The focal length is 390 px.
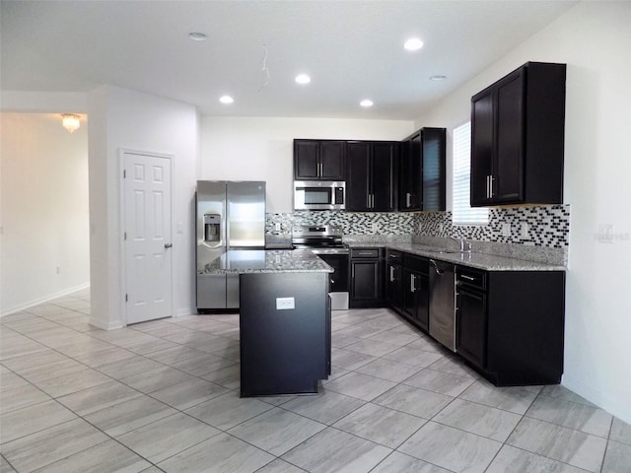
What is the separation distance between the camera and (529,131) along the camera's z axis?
9.62 feet

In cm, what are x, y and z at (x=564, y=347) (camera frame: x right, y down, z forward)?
(190, 85, 294)

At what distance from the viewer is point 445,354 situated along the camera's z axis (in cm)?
372

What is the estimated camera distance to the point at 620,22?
2.52 meters

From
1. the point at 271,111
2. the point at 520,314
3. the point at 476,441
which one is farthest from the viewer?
the point at 271,111

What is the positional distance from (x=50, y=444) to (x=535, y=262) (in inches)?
143

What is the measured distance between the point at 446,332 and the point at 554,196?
1537mm

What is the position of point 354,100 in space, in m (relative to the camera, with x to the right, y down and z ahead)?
(0.52, -1.82, 5.12)

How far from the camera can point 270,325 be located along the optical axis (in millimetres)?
2791

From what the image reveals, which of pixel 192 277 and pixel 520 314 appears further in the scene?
pixel 192 277

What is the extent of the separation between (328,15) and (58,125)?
17.8ft

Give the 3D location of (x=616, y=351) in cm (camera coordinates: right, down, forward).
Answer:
(198, 75, 253)

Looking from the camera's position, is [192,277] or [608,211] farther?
[192,277]

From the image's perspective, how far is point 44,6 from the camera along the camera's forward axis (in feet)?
9.46

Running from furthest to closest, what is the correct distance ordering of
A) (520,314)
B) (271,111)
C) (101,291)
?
(271,111), (101,291), (520,314)

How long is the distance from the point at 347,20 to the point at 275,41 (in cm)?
71

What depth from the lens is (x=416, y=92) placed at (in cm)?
479

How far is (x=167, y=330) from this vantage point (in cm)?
455

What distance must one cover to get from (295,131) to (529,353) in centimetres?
448

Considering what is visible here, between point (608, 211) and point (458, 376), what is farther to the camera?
point (458, 376)

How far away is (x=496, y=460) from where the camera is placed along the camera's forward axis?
2.04m

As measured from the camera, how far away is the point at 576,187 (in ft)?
9.38

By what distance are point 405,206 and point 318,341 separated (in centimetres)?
330
